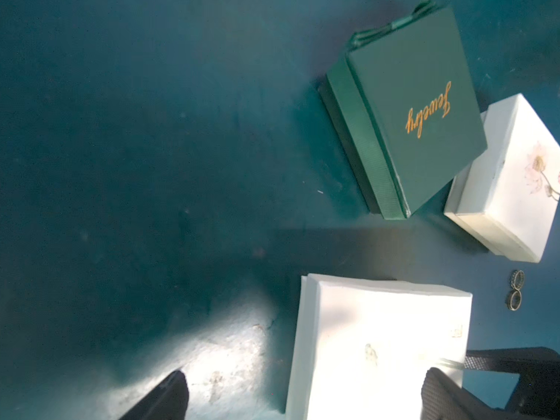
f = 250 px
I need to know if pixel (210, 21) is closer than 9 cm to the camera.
No

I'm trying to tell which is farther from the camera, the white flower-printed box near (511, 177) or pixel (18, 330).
The white flower-printed box near (511, 177)

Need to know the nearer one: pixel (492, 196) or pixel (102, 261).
Pixel (102, 261)

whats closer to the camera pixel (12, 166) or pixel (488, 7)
Pixel (12, 166)

